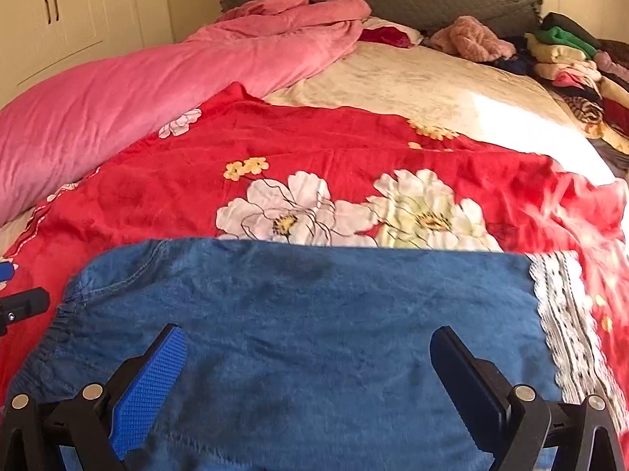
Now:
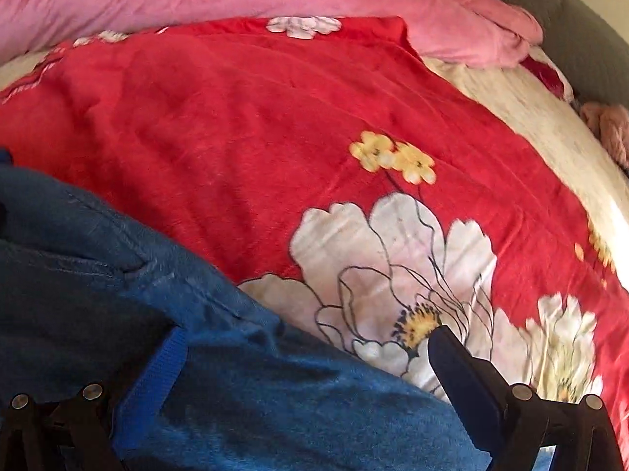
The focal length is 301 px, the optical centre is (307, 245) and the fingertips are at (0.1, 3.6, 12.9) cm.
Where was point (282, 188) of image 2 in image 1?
[203, 207]
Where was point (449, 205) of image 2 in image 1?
[281, 172]
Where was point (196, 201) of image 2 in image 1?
[169, 231]
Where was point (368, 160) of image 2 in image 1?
[233, 176]
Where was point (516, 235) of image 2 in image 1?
[331, 163]
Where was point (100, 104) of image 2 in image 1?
[95, 221]
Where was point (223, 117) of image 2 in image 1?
[163, 193]
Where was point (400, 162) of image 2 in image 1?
[248, 168]
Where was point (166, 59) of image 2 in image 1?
[119, 181]
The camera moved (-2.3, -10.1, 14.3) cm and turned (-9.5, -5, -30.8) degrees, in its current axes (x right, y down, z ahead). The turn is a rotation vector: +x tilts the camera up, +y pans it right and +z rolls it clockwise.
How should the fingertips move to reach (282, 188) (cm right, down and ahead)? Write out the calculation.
In image 1: (203, 207)
Lens distortion: too large to triangulate
Estimated depth ≈ 14.6 cm
Right of the camera = (x - centre x) * depth / focal length = (282 - 307) * 14.6 / 301 = -1.2 cm
Down from the camera = (y - centre y) * depth / focal length = (188 - 245) * 14.6 / 301 = -2.8 cm
Offset = (right, down, depth) - fingertips = (-1.2, -2.8, 14.6) - (0.1, 3.6, 12.9) = (-1.3, -6.4, 1.7) cm
Would closing now pinch that exact spot? no
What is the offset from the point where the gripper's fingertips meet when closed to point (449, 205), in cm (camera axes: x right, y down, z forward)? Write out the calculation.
In image 1: (281, 172)
Lens distortion: too large to triangulate
Estimated depth ≈ 15.5 cm
Right of the camera ≈ 8.0 cm
Down from the camera ≈ -2.2 cm
Offset = (right, down, depth) - fingertips = (8.0, -2.2, 15.5) - (0.1, 3.6, 12.9) = (7.9, -5.8, 2.6) cm
Would closing now pinch that exact spot? no
